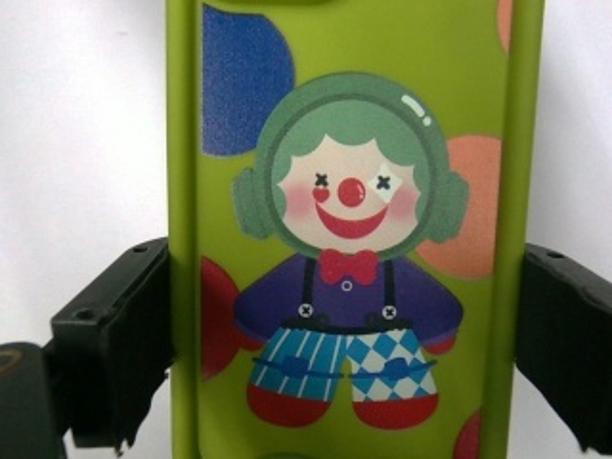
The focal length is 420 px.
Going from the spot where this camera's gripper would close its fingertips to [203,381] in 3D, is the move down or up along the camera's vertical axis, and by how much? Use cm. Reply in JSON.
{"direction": "down", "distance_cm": 2.2}

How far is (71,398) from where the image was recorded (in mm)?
60

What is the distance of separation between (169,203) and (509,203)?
0.207ft

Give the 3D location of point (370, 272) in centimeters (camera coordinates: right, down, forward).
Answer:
(1.2, 0.8, 7.8)

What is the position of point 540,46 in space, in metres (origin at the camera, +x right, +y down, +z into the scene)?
(0.041, -0.032, 0.074)

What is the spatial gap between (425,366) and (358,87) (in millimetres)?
54

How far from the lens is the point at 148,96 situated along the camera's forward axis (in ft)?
0.51

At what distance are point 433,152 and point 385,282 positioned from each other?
0.083 feet

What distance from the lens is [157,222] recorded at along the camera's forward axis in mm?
156

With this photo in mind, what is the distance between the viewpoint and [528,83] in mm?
74

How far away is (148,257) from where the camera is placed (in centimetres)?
7.6

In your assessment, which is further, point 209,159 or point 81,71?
point 81,71

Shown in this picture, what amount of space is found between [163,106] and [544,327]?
0.465 feet

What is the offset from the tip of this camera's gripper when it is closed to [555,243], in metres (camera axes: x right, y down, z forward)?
(0.083, -0.003, 0.039)

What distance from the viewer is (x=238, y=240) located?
0.08 m

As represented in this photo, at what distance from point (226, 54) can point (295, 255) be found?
3.8cm

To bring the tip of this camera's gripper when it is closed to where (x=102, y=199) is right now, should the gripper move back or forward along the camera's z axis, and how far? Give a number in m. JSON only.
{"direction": "forward", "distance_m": 0.044}

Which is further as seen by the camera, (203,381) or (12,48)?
(12,48)

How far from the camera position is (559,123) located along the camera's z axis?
0.496 ft

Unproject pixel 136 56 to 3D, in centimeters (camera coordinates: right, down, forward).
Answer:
(-6.5, -6.6, 15.6)

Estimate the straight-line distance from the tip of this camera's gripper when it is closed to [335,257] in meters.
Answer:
0.04

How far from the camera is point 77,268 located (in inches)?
6.20

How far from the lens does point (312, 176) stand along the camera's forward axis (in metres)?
0.08

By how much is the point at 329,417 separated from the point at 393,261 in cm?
3.4
